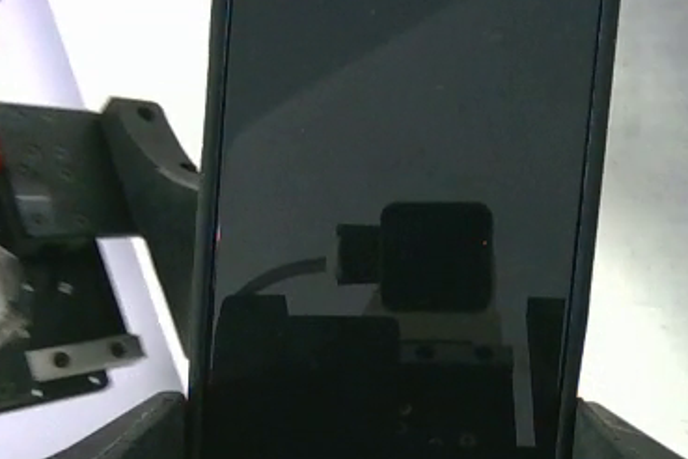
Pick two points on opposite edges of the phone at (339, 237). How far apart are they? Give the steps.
Real span ≈ 7.0 cm
Edge pixels: (200, 229), (589, 254)
Span in pixels = sqrt((589 - 200)^2 + (254 - 229)^2) = 390 px
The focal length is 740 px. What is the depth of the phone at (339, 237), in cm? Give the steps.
Depth = focal length * real span / span in pixels = 740 * 7.0 / 390 = 13.3 cm
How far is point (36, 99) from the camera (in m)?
0.654
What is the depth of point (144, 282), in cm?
73.5
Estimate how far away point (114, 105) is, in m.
0.260
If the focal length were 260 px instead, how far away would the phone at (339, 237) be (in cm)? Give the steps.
Depth = focal length * real span / span in pixels = 260 * 7.0 / 390 = 4.7 cm
